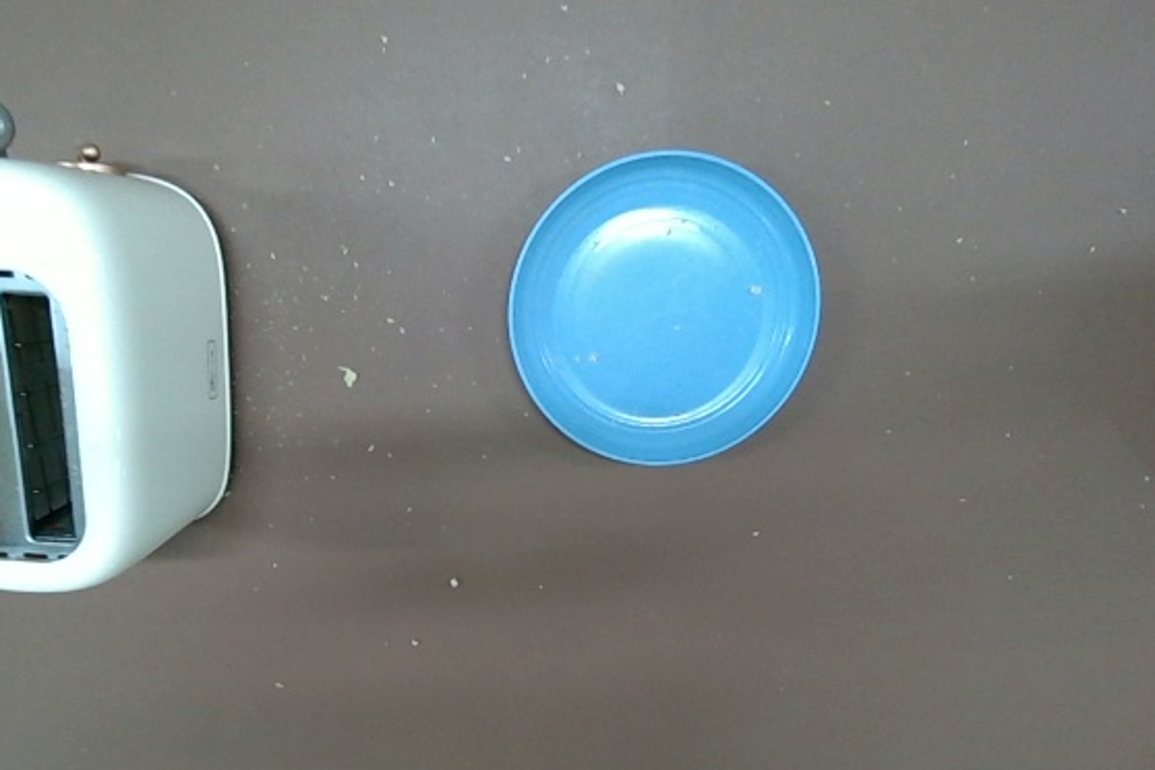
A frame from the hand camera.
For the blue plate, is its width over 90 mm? yes
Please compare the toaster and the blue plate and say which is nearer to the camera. the toaster
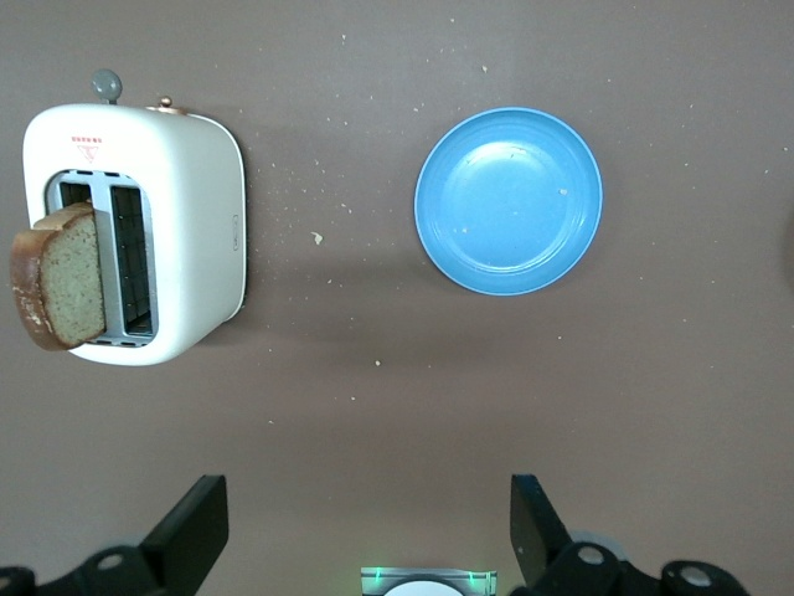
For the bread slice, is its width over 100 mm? no
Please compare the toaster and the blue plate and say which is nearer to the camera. the toaster
